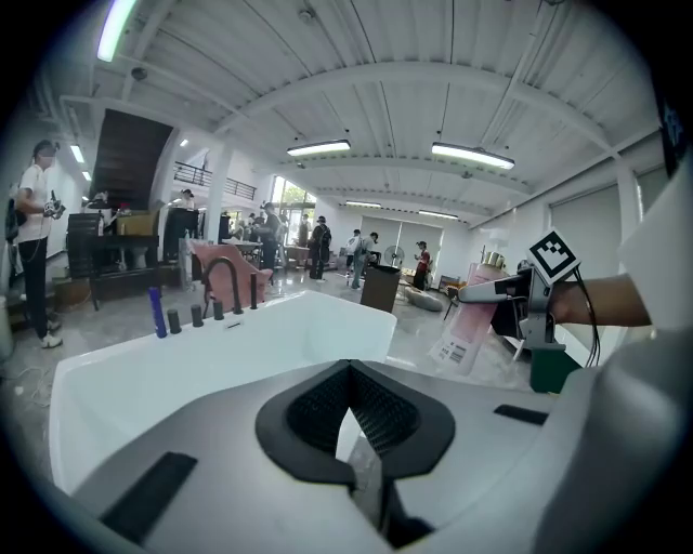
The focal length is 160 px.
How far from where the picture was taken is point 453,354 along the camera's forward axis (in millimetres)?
238

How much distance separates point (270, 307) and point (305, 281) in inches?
120.77

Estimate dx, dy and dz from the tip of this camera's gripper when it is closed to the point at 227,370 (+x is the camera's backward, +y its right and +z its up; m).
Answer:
(-0.514, -0.586, -0.402)

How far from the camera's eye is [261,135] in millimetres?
2246

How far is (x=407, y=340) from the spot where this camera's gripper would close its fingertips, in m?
2.07

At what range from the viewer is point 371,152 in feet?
8.49

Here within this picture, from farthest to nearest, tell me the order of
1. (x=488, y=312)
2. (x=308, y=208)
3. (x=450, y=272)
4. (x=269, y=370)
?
(x=308, y=208) → (x=450, y=272) → (x=269, y=370) → (x=488, y=312)

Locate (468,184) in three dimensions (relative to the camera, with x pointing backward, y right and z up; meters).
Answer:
(-2.762, 2.652, 2.033)

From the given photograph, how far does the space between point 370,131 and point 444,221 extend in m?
3.58

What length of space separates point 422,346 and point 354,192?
4677mm

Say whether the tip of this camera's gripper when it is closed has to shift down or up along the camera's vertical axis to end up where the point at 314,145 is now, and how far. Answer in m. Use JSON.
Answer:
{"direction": "up", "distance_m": 2.177}

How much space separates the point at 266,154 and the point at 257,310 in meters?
3.86

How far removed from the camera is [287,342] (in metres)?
1.03

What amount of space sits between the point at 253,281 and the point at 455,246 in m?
5.30

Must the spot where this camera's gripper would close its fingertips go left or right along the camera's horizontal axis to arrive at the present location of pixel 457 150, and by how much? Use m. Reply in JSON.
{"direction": "right", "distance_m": 1.431}

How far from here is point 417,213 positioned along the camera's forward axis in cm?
449.7

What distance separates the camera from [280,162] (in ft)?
11.16

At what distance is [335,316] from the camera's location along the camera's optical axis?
118.3cm

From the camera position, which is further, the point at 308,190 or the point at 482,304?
the point at 308,190

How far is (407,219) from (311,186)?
10.585 ft

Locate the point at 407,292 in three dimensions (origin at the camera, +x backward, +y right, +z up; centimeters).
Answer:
(-359.6, 140.9, -35.2)

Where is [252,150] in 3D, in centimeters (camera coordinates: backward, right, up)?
(-257.9, -193.9, 262.9)

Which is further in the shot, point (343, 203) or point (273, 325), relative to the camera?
point (343, 203)

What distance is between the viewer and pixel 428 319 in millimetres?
2729

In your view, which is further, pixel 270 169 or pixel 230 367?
pixel 270 169

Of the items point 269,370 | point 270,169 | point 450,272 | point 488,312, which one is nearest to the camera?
point 488,312

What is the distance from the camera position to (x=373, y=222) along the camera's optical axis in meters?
4.94
